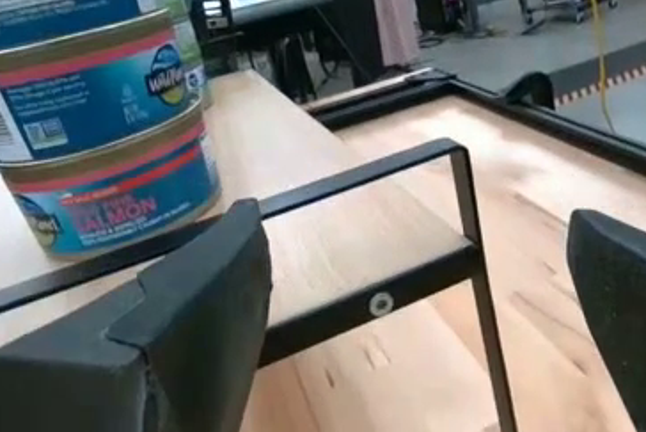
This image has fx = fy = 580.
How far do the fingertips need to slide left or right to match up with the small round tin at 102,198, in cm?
11.2 cm left
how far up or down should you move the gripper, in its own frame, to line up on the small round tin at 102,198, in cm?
4.3 cm down
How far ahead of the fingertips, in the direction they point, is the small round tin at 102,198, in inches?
3.8 in
